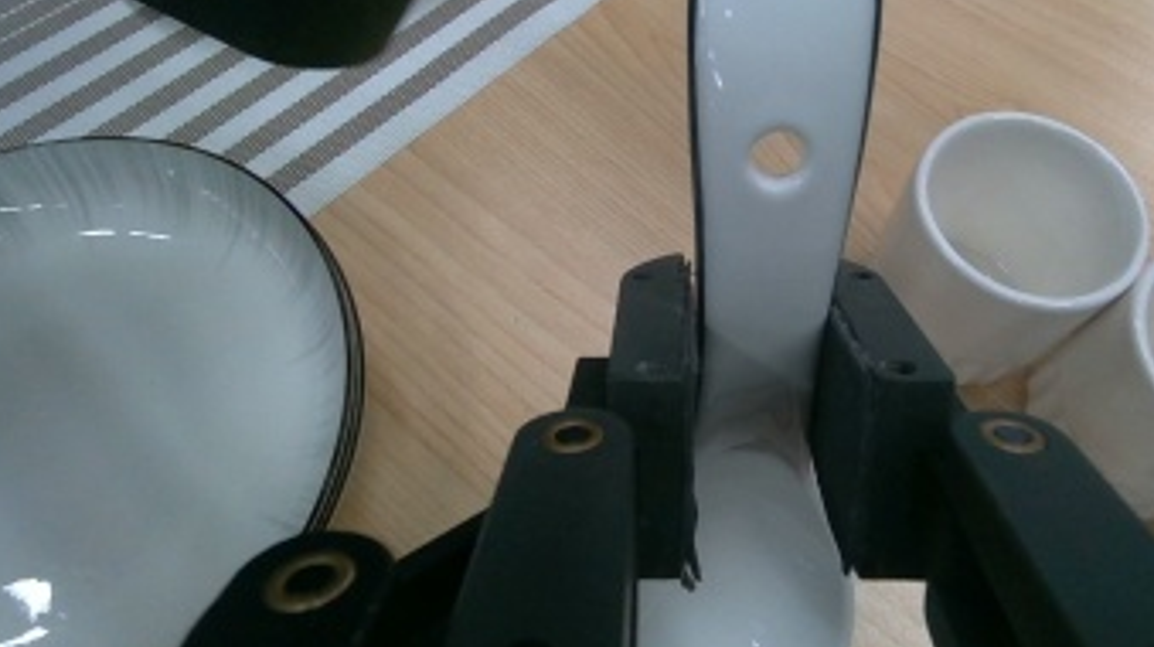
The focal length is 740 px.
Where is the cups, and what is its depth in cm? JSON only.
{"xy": [1029, 216], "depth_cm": 22.9}
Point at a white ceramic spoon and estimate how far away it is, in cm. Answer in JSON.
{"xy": [788, 56], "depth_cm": 7.9}
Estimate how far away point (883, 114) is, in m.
0.29
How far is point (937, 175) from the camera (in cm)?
21.4
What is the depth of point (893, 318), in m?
0.09
